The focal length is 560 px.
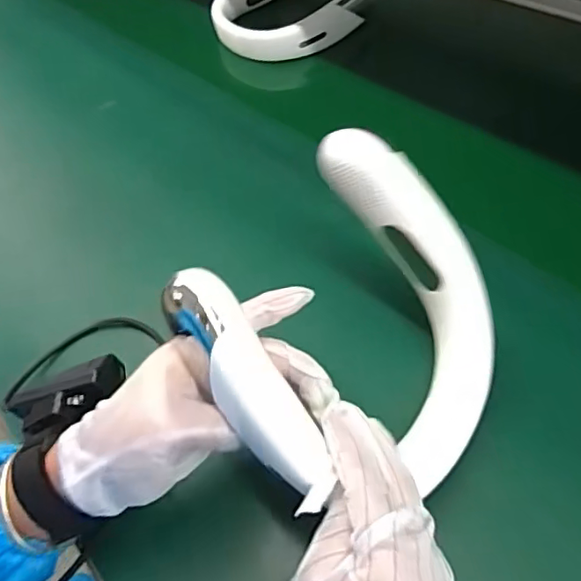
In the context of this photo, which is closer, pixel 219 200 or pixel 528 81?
pixel 219 200

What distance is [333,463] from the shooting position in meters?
0.304

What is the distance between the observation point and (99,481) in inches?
12.22

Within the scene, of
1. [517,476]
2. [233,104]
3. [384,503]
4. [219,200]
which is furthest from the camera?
[233,104]

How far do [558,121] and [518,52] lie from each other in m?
0.221

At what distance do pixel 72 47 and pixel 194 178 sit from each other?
1.210 ft

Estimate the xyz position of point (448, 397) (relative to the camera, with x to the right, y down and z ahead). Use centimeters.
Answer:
(10.6, 6.9, 39.9)

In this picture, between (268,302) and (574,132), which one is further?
(574,132)

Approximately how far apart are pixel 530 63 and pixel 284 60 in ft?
3.479

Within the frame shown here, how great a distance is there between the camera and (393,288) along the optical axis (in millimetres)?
479

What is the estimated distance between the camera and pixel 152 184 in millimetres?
629

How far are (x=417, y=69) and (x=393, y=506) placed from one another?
156.8 centimetres

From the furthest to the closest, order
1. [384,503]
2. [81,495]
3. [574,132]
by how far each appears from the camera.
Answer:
[574,132] > [81,495] > [384,503]

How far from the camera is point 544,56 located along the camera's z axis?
4.742 ft

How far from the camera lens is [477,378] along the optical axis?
39.3 centimetres

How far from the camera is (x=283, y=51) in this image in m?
0.693

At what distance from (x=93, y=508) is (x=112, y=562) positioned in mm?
82

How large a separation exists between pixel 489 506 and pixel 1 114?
2.352 ft

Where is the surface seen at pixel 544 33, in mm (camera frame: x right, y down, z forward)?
(683, -695, 1423)

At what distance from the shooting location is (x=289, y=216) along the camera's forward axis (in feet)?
1.827

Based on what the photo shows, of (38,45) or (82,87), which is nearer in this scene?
(82,87)

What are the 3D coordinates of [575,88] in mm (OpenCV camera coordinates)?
(757, -542, 1434)

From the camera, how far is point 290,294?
0.354 metres
